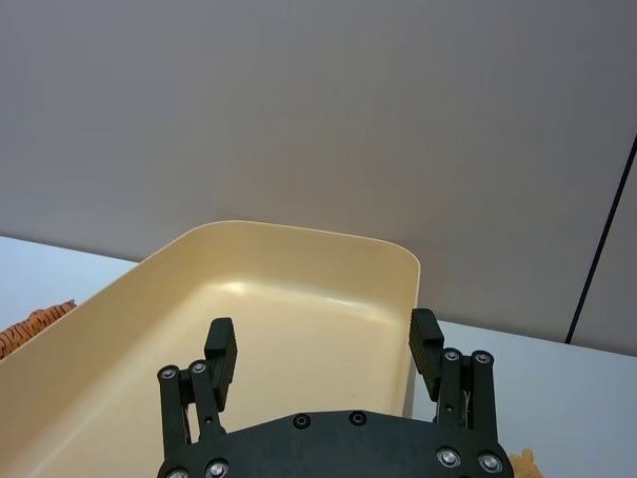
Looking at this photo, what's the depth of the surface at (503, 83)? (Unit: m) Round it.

0.34 m

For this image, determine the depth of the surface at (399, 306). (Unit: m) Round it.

0.43 m

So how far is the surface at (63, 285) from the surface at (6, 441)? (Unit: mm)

251 mm

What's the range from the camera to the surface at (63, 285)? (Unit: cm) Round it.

49 cm

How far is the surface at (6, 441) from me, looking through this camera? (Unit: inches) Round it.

11 in

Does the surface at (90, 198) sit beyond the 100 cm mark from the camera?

no

